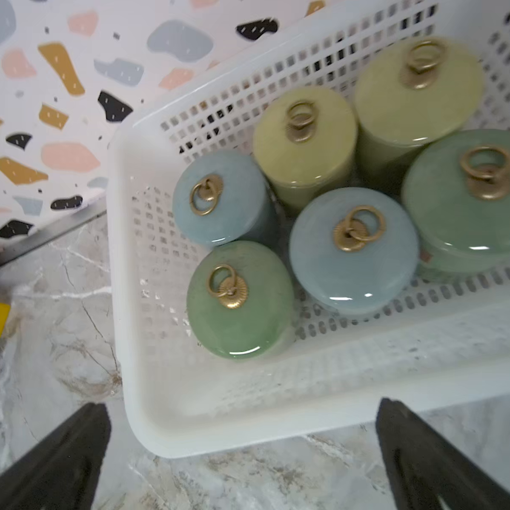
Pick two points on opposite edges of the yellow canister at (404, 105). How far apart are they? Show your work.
Physical size ≈ 7.1 cm
Opposite edges: (365, 69), (440, 138)
Size in the image = √((440 - 365)² + (138 - 69)²) = 102 px
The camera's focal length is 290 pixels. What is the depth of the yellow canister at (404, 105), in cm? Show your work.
Distance from the camera = focal length · physical size / size in the image = 290 · 7.1 / 102 = 20.2 cm
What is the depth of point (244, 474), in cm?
25.5
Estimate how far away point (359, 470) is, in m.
0.230
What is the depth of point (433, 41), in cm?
19.0
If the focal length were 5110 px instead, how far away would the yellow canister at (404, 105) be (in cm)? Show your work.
Distance from the camera = focal length · physical size / size in the image = 5110 · 7.1 / 102 = 355.7 cm
